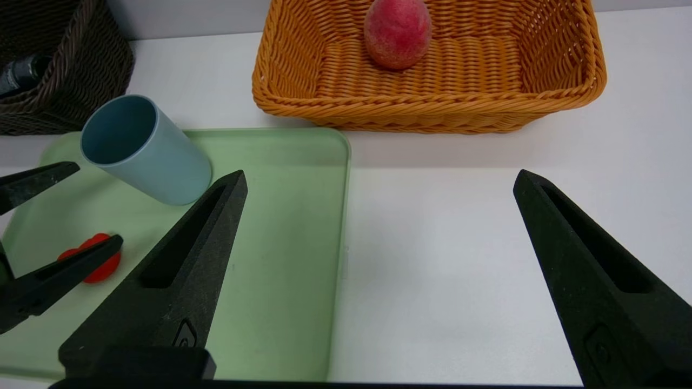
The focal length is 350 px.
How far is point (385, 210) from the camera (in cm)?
34.8
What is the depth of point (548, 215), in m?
0.097
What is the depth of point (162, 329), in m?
0.065
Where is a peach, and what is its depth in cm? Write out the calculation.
Pixel: (397, 31)
Opposite edges: (364, 34), (431, 34)
Size in the image = 431 - 364 = 67 px
True size ≈ 6.7 cm
Distance = focal length × true size / size in the image = 350 × 6.7 / 67 = 35.0 cm
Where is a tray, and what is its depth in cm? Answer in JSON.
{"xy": [270, 334], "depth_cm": 31.3}
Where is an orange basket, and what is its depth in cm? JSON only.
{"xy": [510, 68], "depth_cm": 37.6}
